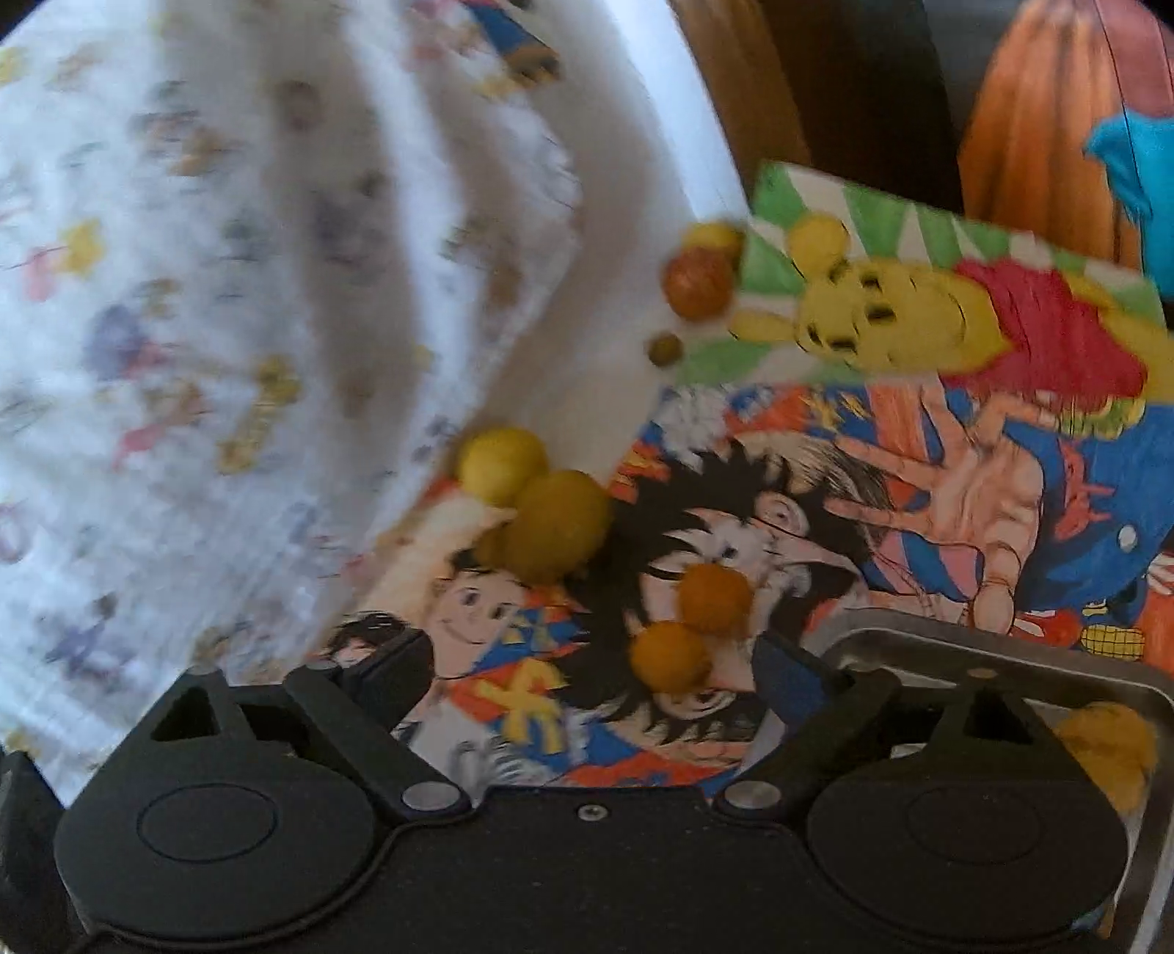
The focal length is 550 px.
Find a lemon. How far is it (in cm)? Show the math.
Position in the image: (499, 461)
Edge pixels: (471, 495), (530, 432)
Size in the image = sqrt((530 - 471)^2 + (495 - 432)^2) = 86 px
Actual size ≈ 5.9 cm
Distance = focal length * actual size / size in the image = 550 * 5.9 / 86 = 37.7 cm
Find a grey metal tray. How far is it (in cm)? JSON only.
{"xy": [923, 650], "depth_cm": 20.0}
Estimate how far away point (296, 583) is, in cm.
30.4
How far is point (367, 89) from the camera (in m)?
0.243
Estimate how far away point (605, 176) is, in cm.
41.1
